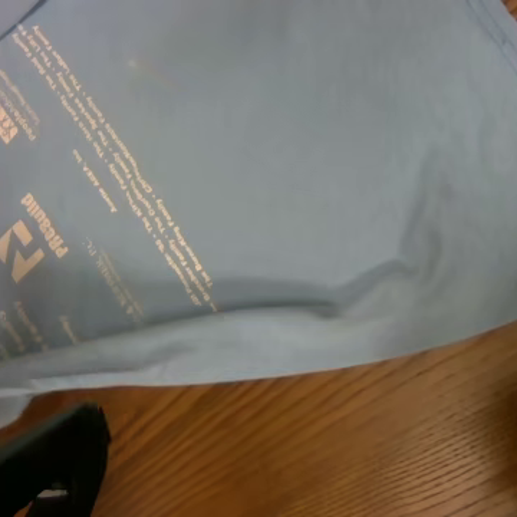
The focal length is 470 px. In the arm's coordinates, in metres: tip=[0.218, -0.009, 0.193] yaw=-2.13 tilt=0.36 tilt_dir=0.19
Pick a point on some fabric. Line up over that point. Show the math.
Fabric: at (220, 191)
Spot straight below the gripper: (407, 261)
Offset right in the picture: about -0.127 m
Offset up in the picture: about 0.042 m
Picture right, in the arm's axes = (cos(yaw), sin(yaw)) = (cos(-2.13), sin(-2.13)) = (-0.531, -0.848)
Picture up, in the arm's axes = (-sin(yaw), cos(yaw)) = (0.848, -0.531)
Move = offset right * picture right + offset up * picture up = -0.127 * (-0.531, -0.848) + 0.042 * (0.848, -0.531) = (0.103, 0.085) m
Goal = tip + move = (0.218, -0.009) + (0.103, 0.085) = (0.321, 0.076) m
Distance to move = sqrt(0.103^2 + 0.085^2) = 0.134 m
Lined up before moving (within 0.02 m)? 0.134 >= 0.02, so no
